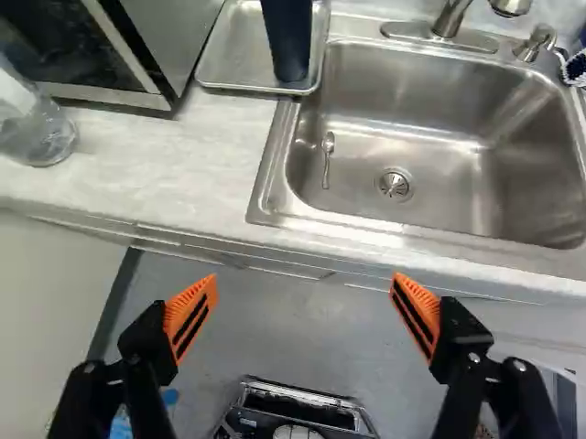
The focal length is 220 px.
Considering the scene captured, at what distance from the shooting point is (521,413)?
81 mm

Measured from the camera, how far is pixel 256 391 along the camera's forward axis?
960 millimetres

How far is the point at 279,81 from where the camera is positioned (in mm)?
415

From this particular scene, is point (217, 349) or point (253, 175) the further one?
point (217, 349)

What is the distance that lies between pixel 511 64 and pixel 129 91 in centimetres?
73.6

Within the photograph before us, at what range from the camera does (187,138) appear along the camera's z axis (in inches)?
15.96

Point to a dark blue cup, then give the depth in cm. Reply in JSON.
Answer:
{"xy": [287, 40], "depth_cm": 34.8}

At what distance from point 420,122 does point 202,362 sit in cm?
125.2

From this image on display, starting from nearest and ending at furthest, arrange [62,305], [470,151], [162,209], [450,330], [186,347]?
[450,330] → [186,347] → [162,209] → [470,151] → [62,305]

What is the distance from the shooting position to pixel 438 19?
43.0cm

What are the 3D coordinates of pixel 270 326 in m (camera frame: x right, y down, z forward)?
(-0.148, 0.463, 1.035)

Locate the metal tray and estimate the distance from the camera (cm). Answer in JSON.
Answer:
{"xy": [232, 59], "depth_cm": 43.0}

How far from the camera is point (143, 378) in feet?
0.32

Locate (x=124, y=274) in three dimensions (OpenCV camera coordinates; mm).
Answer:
(-865, 229, 1061)

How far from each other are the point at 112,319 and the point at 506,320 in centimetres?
154.3

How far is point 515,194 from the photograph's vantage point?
48.4cm

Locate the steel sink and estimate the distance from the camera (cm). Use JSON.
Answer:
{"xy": [393, 120], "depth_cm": 61.3}

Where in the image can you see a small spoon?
(327, 157)

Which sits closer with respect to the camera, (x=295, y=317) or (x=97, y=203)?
(x=97, y=203)

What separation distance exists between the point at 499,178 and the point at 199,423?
4.569ft

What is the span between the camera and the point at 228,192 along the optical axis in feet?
1.24
